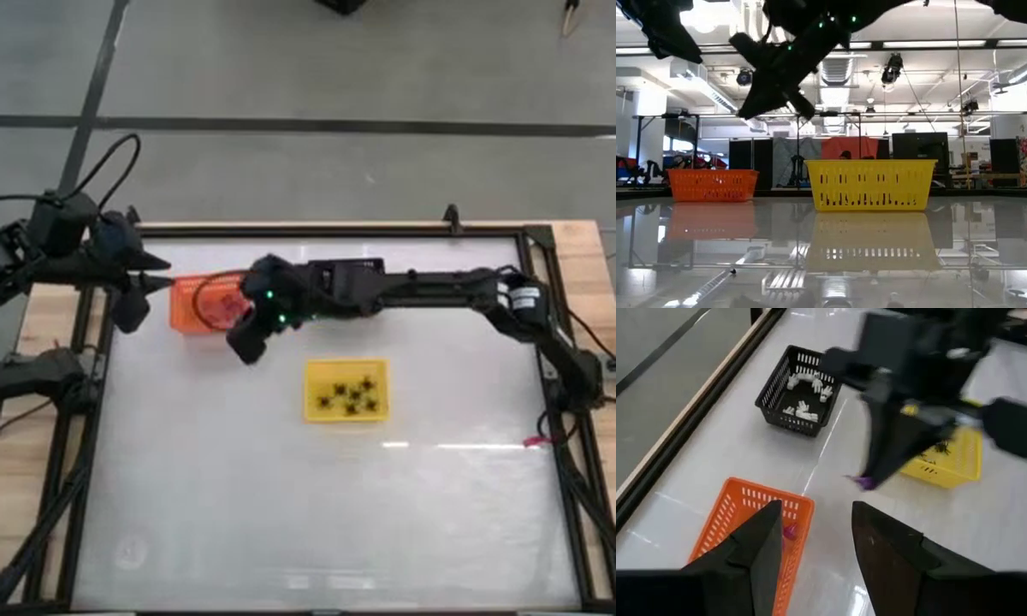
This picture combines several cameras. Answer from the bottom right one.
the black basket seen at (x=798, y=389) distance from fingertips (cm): 42.0
